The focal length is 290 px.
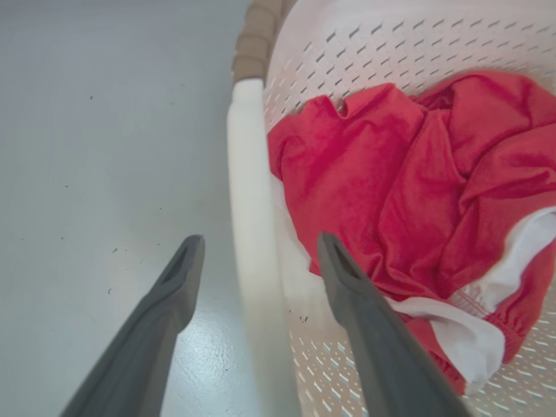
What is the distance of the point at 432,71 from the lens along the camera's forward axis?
0.193 metres

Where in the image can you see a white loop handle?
(247, 173)

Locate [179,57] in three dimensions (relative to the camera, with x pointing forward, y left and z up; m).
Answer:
(0.208, 0.076, 0.115)

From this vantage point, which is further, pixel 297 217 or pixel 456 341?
pixel 297 217

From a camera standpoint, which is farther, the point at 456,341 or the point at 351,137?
the point at 351,137

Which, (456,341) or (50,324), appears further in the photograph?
(50,324)

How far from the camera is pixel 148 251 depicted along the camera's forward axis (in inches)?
8.33

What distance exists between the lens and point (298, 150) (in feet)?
0.660

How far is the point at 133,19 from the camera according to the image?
0.655ft

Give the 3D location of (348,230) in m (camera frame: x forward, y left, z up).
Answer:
(0.209, -0.051, -0.016)

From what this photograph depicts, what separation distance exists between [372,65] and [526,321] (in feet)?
0.594

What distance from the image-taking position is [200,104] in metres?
0.213

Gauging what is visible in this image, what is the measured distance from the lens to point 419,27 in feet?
0.496

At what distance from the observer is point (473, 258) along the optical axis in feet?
0.587

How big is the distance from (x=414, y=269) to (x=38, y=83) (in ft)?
0.976

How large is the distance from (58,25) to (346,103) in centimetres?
21.7

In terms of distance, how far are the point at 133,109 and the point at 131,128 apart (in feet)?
0.049

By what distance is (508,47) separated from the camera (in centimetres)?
17.6
